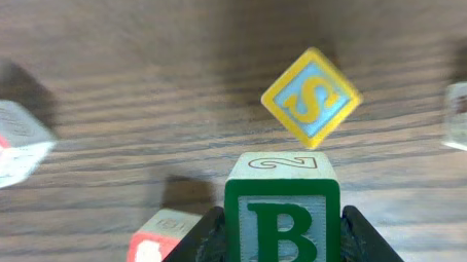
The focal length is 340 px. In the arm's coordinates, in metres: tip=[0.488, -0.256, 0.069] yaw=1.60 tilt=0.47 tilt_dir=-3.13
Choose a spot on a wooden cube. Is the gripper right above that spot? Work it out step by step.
Wooden cube: pixel (282, 206)
Spot straight below the gripper: (273, 226)
Offset right in the image ≈ 0.001 m
Offset up in the image ≈ 0.010 m
Image right, in the arm's axes = (cos(yaw), sin(yaw)) = (cos(1.60), sin(1.60)) = (-0.029, 1.000)
Image up, in the arm's axes = (-sin(yaw), cos(yaw)) = (-1.000, -0.029)
Move = offset right * image right + offset up * image up = 0.001 * (-0.029, 1.000) + 0.010 * (-1.000, -0.029) = (-0.010, 0.001) m
New position = tip + move = (0.488, -0.256) + (-0.010, 0.001) = (0.478, -0.255) m
Distance to move = sqrt((-0.010)^2 + 0.001^2) = 0.010 m
Lined up (within 0.02 m)? 0.010 < 0.02, so yes
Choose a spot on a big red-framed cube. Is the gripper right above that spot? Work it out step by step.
Big red-framed cube: pixel (158, 235)
Spot straight below the gripper: (273, 226)
Offset right in the image ≈ -0.048 m
Offset up in the image ≈ -0.019 m
Image right, in the arm's axes = (cos(yaw), sin(yaw)) = (cos(1.60), sin(1.60)) = (-0.029, 1.000)
Image up, in the arm's axes = (-sin(yaw), cos(yaw)) = (-1.000, -0.029)
Move = offset right * image right + offset up * image up = -0.048 * (-0.029, 1.000) + (-0.019) * (-1.000, -0.029) = (0.020, -0.047) m
New position = tip + move = (0.488, -0.256) + (0.020, -0.047) = (0.508, -0.303) m
Distance to move = sqrt(0.020^2 + (-0.047)^2) = 0.051 m
Lined up (within 0.02 m)? 0.051 >= 0.02, so no
